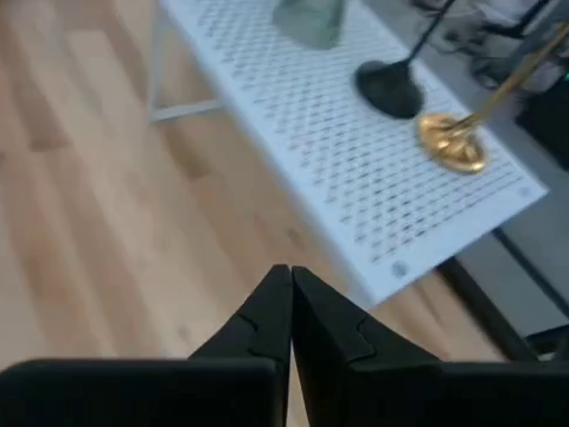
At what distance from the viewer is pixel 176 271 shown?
36.3 centimetres

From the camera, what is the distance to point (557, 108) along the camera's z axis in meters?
2.40

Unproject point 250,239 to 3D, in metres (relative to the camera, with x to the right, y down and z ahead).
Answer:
(-0.037, 0.027, 0.411)

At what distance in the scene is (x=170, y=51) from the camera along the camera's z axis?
1.752ft

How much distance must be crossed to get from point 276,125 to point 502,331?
35.5 cm

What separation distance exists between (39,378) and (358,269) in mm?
221

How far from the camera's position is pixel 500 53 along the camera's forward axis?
115.82 inches

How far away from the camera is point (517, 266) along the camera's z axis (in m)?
1.84

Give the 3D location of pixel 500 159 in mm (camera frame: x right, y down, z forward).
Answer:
(193, -48, 361)

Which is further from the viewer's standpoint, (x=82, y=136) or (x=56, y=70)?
(x=56, y=70)

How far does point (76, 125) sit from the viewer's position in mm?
415

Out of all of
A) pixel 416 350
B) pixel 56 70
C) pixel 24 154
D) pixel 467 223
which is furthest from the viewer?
pixel 56 70

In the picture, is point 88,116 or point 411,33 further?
point 411,33

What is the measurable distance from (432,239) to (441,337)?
0.20 m

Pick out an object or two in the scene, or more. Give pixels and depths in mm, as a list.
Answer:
- stand (371, 154): 306 mm

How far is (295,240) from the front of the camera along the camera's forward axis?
0.43 metres

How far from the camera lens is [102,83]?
0.46 meters

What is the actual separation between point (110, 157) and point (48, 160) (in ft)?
0.20
